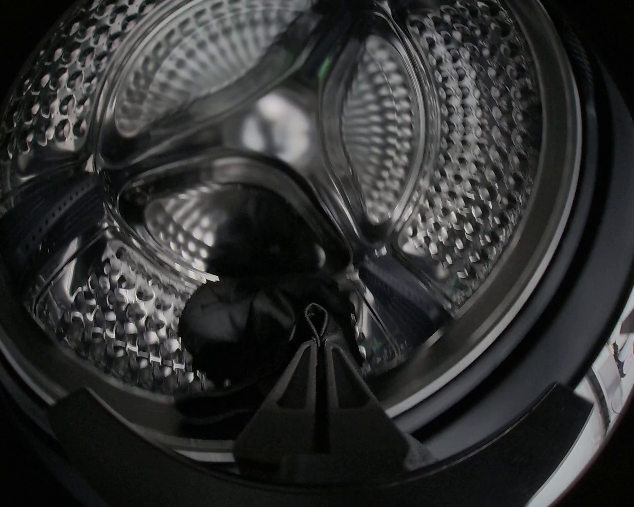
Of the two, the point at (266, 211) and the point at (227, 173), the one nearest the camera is the point at (227, 173).
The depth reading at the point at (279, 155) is eighteen centimetres.
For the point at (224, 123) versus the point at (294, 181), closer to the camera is the point at (224, 123).
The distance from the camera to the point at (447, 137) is twenty-one centimetres.
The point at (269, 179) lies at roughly nineteen centimetres from the camera.
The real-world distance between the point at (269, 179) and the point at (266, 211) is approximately four centimetres.
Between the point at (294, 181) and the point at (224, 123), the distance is ten centimetres.
